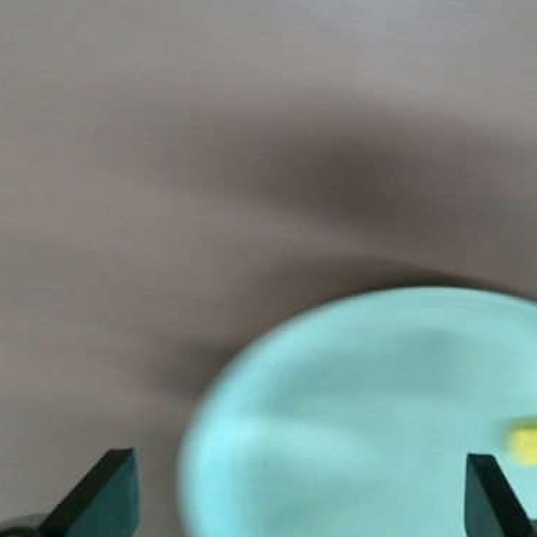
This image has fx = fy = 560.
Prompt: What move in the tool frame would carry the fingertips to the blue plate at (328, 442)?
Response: right by 0.5 centimeters, then down by 2.6 centimeters, then forward by 7.5 centimeters

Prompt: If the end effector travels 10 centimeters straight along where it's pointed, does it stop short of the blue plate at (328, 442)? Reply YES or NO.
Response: NO

